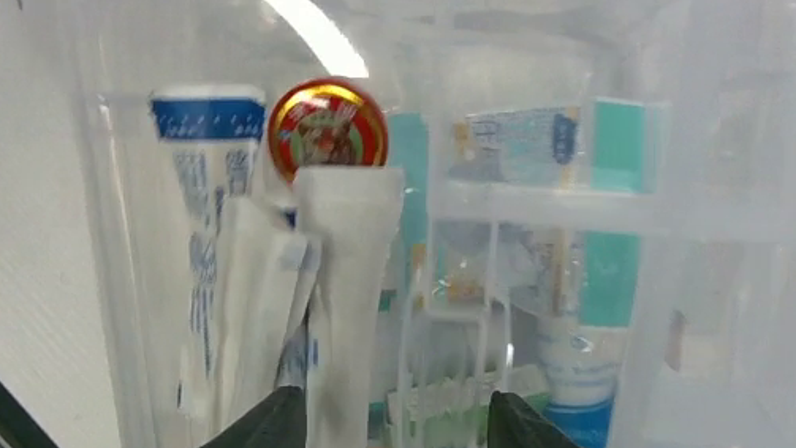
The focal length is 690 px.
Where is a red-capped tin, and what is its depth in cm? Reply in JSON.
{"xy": [326, 122], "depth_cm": 16.6}
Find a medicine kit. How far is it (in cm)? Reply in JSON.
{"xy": [489, 165], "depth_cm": 28.0}
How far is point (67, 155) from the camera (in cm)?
28.9
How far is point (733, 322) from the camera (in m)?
0.291
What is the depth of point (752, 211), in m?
0.279
